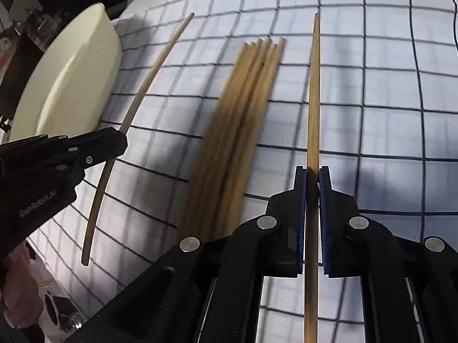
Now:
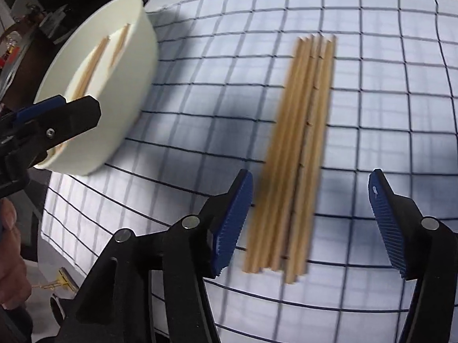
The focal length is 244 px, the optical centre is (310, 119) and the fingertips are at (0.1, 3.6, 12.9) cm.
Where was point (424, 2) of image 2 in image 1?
out of view
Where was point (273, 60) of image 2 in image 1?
[216, 69]
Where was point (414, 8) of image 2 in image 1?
[383, 3]
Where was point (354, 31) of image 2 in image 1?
[307, 33]
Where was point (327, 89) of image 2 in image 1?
[263, 101]
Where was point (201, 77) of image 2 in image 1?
[150, 88]
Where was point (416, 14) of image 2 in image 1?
[385, 8]
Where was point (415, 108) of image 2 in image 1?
[370, 125]
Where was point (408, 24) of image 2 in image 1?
[374, 21]
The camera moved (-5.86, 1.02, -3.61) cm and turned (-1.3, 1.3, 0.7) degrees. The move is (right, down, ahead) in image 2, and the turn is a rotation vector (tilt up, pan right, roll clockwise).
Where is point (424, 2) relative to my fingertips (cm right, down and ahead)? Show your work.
Same point in image 1: out of view, so can't triangulate
Depth by eye ≈ 24.5 cm
Right of the camera ≈ 13.7 cm
Down from the camera ≈ -14.0 cm
From the fingertips = (right, down, depth) − fingertips = (13.7, -14.0, 24.5) − (0.1, 3.6, 12.9) = (13.6, -17.6, 11.6) cm
Between the fingers? no
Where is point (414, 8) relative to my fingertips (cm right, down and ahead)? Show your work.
Same point in image 1: (383, 3)
Lens distortion: too large to triangulate
Depth by eye ≈ 25.3 cm
Right of the camera ≈ 12.5 cm
Down from the camera ≈ -13.3 cm
From the fingertips = (right, down, depth) − fingertips = (12.5, -13.3, 25.3) − (0.1, 3.6, 12.9) = (12.4, -16.9, 12.4) cm
Between the fingers? no
